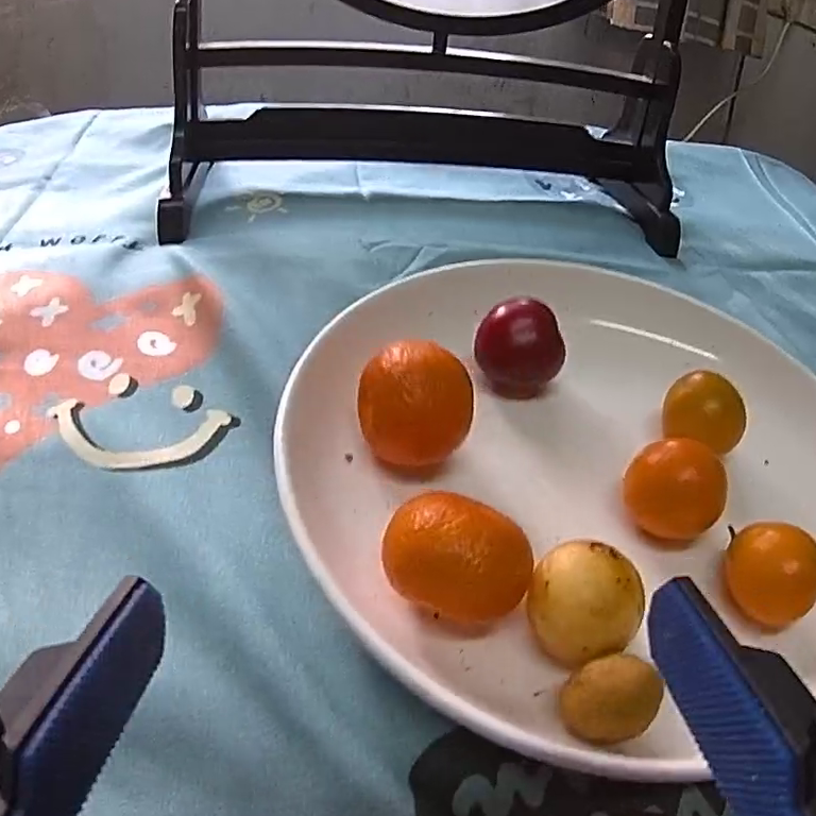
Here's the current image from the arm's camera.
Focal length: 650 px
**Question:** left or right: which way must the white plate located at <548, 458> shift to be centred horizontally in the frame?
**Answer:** Left.

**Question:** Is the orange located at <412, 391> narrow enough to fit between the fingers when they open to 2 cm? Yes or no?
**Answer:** No.

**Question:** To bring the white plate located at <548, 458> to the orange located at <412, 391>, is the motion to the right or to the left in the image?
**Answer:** Left.

